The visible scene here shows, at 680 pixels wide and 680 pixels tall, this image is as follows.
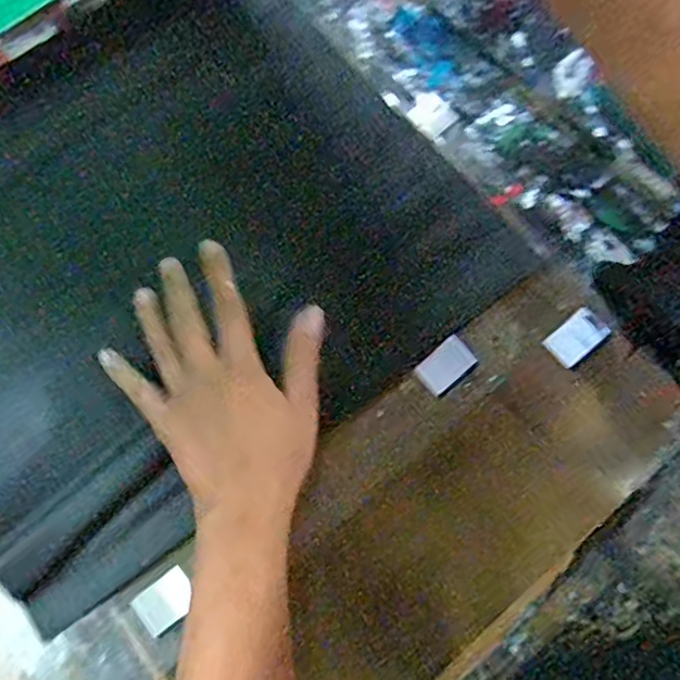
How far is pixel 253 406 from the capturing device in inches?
16.63

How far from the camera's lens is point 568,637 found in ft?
1.423

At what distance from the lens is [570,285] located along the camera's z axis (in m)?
0.507

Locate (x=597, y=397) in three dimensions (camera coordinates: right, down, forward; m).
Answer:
(0.189, 0.042, 0.489)

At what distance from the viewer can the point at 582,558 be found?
45.8 centimetres

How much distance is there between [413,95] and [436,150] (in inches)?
2.15

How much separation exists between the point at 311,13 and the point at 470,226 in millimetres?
242

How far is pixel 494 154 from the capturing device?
0.540m

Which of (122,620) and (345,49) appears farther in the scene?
(345,49)

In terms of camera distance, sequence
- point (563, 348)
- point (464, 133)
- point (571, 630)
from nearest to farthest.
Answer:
point (571, 630)
point (563, 348)
point (464, 133)

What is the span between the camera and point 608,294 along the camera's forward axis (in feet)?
1.654

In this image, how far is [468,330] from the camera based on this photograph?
511mm

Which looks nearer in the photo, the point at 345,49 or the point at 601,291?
the point at 601,291

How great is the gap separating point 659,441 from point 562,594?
12.8 centimetres

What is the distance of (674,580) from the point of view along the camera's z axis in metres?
0.440

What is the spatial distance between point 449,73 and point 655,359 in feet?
0.933

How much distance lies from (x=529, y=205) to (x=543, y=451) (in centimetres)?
19.3

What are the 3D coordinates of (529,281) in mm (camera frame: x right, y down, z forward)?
(147, -45, 515)

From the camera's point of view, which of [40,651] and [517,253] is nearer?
[40,651]

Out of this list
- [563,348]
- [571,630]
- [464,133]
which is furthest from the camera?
[464,133]

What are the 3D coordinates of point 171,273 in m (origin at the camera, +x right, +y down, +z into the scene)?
(-0.118, -0.046, 0.463)

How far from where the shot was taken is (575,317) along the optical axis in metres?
0.499
